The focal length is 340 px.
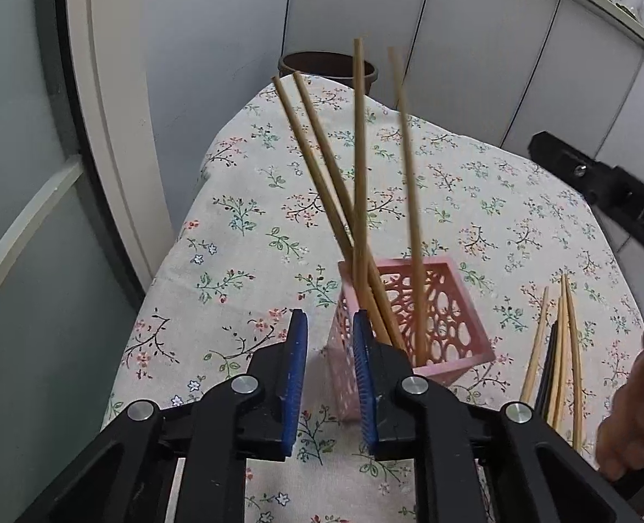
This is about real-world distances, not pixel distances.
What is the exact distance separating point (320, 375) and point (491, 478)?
0.20m

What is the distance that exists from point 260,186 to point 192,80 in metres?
0.32

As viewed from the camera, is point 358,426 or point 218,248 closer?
point 358,426

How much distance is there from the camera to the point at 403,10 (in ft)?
2.52

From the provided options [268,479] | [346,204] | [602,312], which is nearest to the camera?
[346,204]

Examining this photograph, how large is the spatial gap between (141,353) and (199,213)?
140 millimetres

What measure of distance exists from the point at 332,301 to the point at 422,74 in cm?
92.3

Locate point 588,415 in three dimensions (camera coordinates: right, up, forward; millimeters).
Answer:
(271, -166, 241)

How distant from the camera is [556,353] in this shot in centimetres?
28.6

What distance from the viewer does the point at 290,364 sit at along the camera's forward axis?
93mm

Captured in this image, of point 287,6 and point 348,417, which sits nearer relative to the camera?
point 348,417

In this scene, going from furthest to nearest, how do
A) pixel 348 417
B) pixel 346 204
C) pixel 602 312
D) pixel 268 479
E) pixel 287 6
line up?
pixel 287 6 > pixel 602 312 > pixel 348 417 > pixel 268 479 > pixel 346 204

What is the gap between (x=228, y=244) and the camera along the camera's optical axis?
0.32 meters

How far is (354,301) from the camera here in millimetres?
185

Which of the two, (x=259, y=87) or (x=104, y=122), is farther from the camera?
(x=259, y=87)

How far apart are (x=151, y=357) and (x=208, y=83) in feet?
1.81

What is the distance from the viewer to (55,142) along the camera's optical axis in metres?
0.16

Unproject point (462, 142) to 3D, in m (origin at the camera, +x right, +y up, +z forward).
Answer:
(0.238, 0.199, 0.516)

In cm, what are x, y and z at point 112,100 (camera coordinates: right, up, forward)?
(-14.8, 10.9, 18.3)

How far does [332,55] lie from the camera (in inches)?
33.38

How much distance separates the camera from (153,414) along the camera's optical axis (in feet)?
0.22

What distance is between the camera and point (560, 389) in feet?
0.84

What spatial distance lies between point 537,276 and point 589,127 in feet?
3.28
